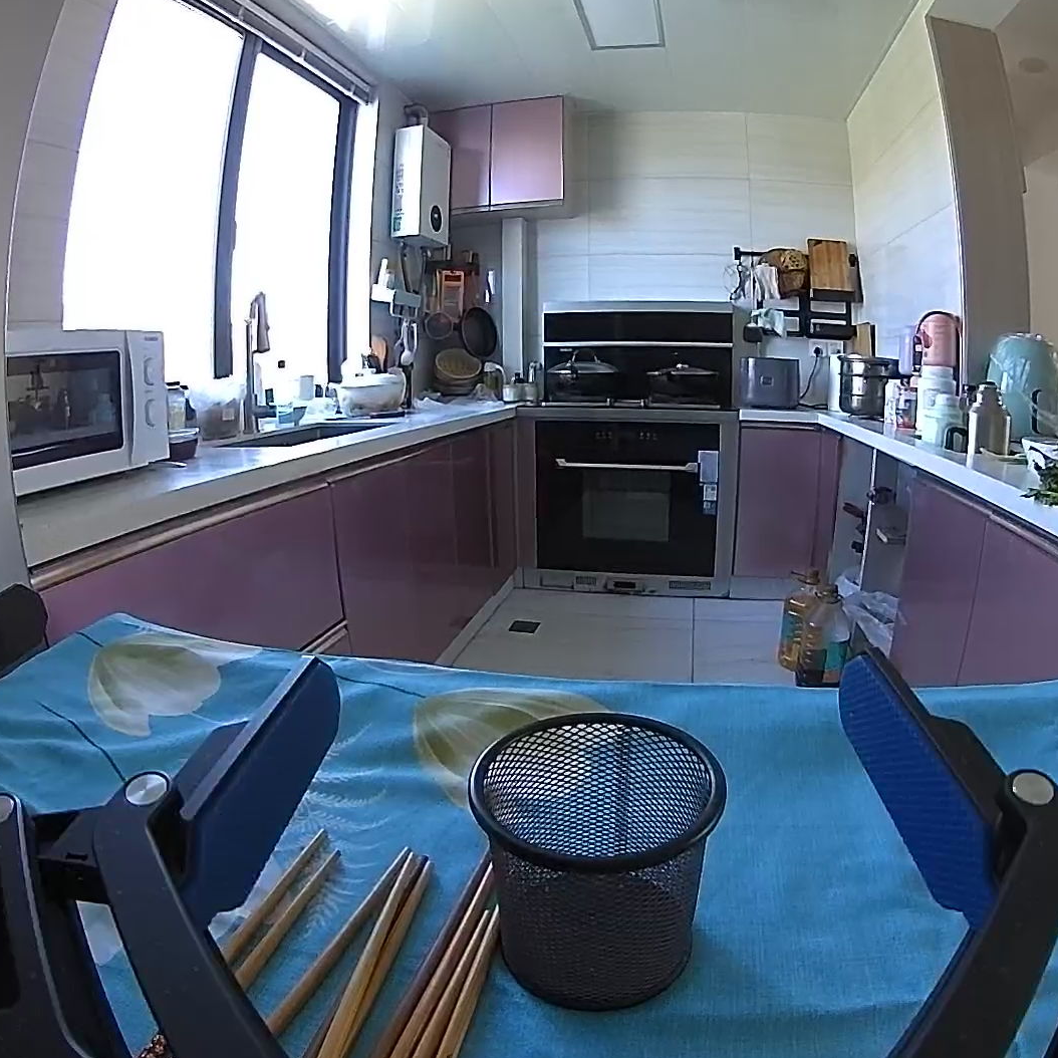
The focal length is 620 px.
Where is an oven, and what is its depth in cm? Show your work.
Pixel: (633, 508)
Endpoints: (535, 498), (735, 504)
Span in pixels = sqrt((735 - 535)^2 + (504 - 498)^2) = 200 px
Actual span ≈ 83.1 cm
Depth = focal length * actual span / span in pixels = 620 * 83.1 / 200 = 257.6 cm
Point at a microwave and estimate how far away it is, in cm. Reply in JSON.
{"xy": [87, 395], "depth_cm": 75.1}
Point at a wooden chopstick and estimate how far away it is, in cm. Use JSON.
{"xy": [472, 898], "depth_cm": 23.8}
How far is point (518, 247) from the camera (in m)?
2.89
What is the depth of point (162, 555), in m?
0.73
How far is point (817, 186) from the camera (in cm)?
265.9
